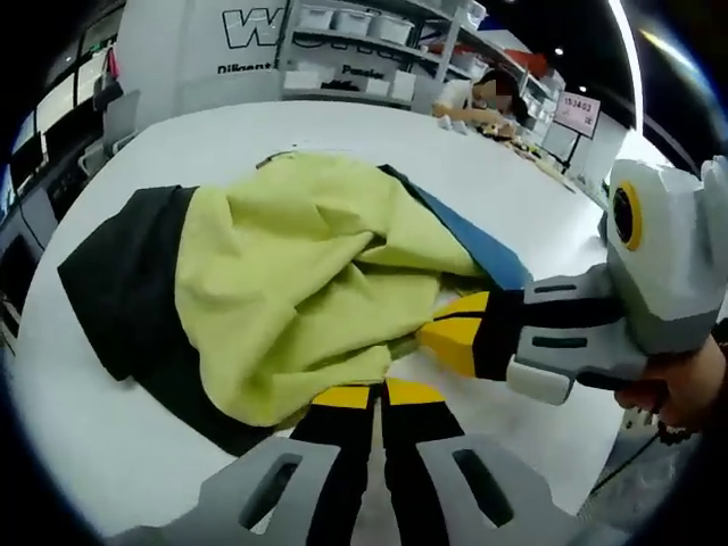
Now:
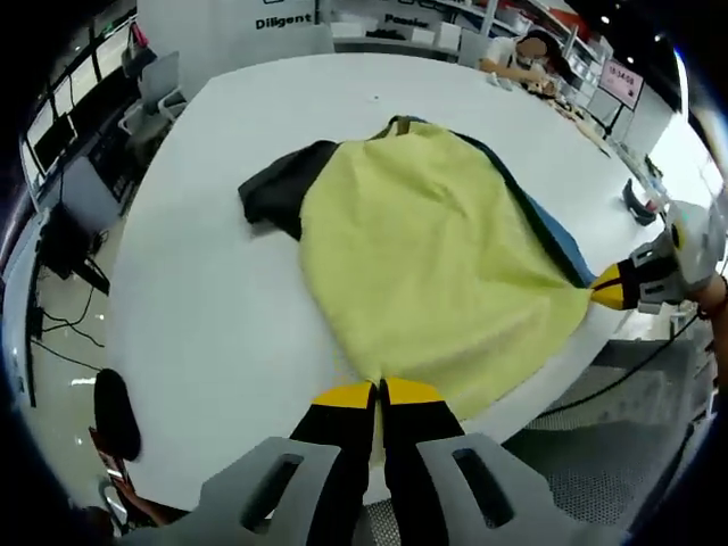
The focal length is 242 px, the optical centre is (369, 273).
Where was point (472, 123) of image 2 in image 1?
[415, 170]
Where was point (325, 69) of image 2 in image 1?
[253, 117]
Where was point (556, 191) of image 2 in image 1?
[533, 249]
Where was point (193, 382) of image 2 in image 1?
out of view
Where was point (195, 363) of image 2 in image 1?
out of view
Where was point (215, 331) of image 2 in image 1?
out of view
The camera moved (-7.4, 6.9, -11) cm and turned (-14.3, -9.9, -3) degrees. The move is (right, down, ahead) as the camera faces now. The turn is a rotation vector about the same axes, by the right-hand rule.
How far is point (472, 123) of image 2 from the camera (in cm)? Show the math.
In image 1: (415, 170)
Lens distortion: too large to triangulate
Depth ≈ 41.0 cm
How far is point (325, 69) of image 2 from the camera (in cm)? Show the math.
In image 1: (253, 117)
Lens distortion: too large to triangulate
Depth ≈ 52.1 cm
